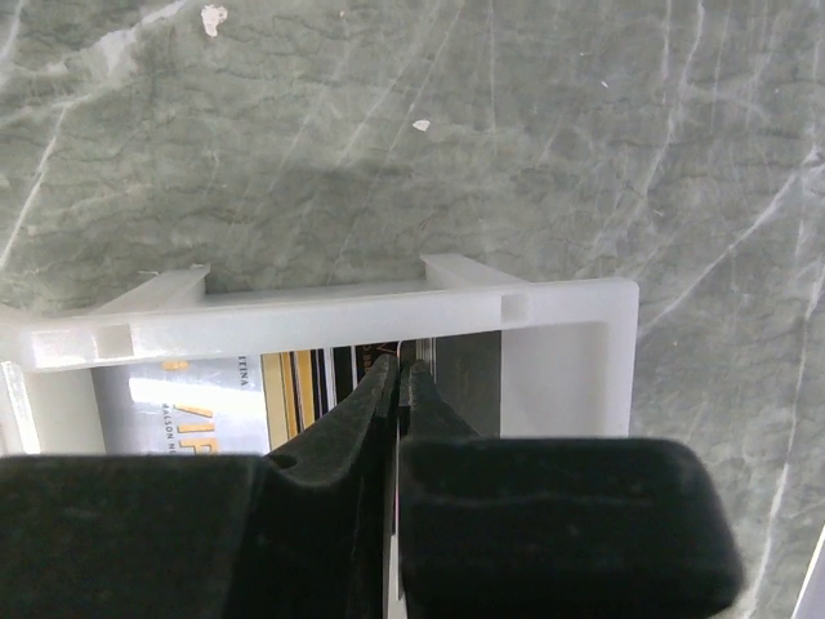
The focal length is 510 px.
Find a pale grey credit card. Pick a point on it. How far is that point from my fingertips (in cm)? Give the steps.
Where the fingertips would meet: pixel (411, 363), depth ≈ 14.9 cm
Pale grey credit card: pixel (173, 406), depth ≈ 16.8 cm
Ahead = object depth − fingertip depth = 16.8 − 14.9 = 1.9 cm
Right of the fingertips ≈ -8.0 cm
Down from the fingertips ≈ 1.7 cm
Distance = √(ahead² + right² + down²) = √(1.9² + (-8.0)² + 1.7²) = 8.4 cm
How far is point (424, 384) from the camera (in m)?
0.117
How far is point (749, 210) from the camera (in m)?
0.225
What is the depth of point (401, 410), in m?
0.104
